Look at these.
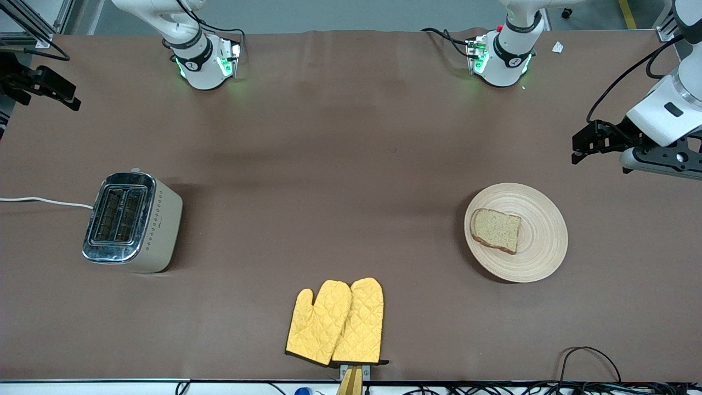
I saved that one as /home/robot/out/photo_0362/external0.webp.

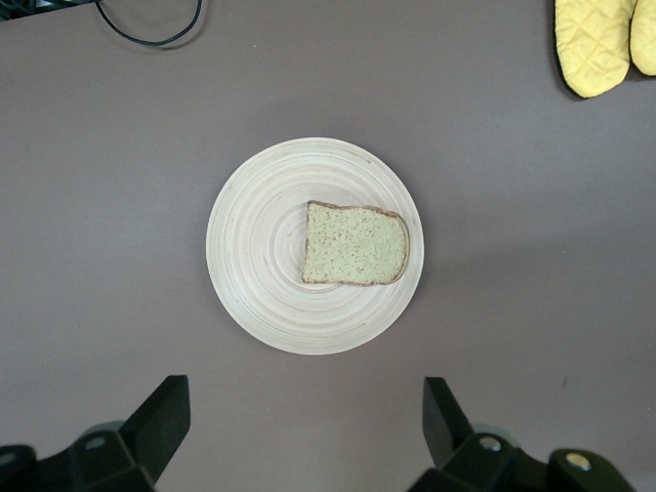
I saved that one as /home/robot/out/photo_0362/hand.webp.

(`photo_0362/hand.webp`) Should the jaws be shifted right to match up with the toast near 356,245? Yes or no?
yes
